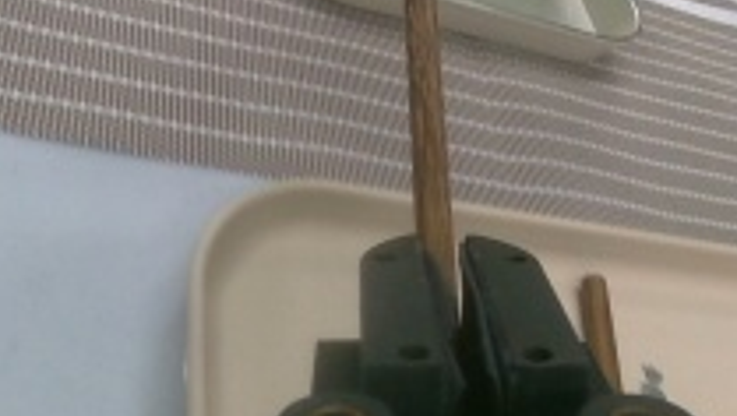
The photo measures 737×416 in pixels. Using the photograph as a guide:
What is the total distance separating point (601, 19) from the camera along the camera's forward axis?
31.9 centimetres

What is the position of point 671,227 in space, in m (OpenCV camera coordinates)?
(0.104, 0.007, 0.261)

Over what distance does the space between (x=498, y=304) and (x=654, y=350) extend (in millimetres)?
147

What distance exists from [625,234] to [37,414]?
0.539 feet

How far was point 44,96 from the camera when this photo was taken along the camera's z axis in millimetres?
190

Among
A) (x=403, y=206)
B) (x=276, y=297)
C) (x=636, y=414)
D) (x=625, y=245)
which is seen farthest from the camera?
(x=625, y=245)

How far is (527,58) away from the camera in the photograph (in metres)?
0.291

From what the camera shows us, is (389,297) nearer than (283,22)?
Yes

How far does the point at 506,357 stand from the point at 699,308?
0.595 feet

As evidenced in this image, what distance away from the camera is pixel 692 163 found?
292mm

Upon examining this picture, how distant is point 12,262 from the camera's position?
0.519 ft

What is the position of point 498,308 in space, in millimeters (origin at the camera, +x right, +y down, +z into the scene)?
(15, 11, 85)

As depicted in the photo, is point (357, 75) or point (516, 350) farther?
point (357, 75)

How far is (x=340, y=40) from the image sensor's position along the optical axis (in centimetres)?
25.2

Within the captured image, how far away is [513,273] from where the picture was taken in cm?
9.4

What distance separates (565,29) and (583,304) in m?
0.118

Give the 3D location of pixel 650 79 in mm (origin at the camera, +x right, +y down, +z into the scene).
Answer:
(118, -53, 322)

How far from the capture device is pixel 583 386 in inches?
2.91

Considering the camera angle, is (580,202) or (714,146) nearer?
(580,202)

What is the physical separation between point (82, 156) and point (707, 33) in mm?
308

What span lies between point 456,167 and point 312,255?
0.224 feet

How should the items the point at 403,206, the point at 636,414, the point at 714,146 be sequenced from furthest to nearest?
the point at 714,146 → the point at 403,206 → the point at 636,414

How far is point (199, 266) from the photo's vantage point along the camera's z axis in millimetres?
158
